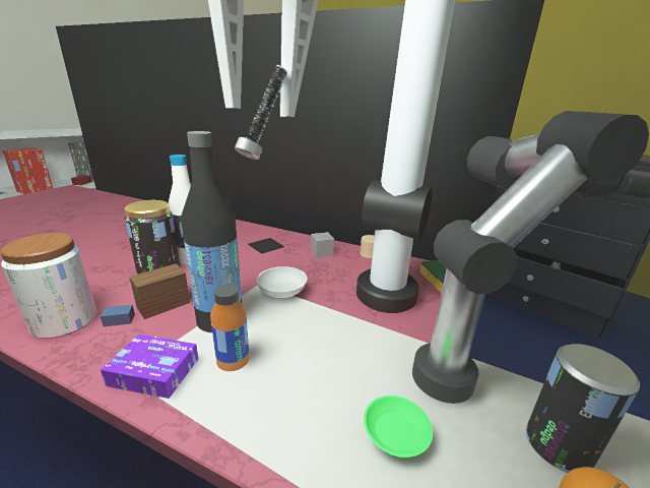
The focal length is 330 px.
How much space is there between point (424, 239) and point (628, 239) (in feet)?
3.972

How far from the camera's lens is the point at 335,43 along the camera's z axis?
799 mm

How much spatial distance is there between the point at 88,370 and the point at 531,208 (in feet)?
1.917

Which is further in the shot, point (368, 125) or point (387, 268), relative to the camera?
point (368, 125)

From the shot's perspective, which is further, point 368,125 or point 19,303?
point 368,125

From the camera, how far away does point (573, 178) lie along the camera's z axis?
33.3 centimetres

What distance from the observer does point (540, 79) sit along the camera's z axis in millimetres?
2094

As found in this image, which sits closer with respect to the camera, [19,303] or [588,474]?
[588,474]

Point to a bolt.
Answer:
(261, 116)

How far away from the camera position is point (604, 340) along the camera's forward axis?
1.649 meters

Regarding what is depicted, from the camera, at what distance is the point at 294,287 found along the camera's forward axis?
658mm

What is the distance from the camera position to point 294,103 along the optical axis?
20.7cm

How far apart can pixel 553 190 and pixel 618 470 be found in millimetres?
307

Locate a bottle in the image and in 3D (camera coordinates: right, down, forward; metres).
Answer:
(208, 232), at (-0.161, -0.016, 0.462)

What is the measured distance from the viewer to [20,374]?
1322 mm

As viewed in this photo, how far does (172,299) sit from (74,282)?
0.464ft

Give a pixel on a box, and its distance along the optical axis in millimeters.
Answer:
(150, 366), 425 millimeters

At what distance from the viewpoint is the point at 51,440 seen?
1.082 meters

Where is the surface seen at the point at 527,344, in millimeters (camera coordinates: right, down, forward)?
(973, 480, 1600)

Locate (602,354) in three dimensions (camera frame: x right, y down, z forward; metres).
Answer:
(0.284, 0.113, 0.341)
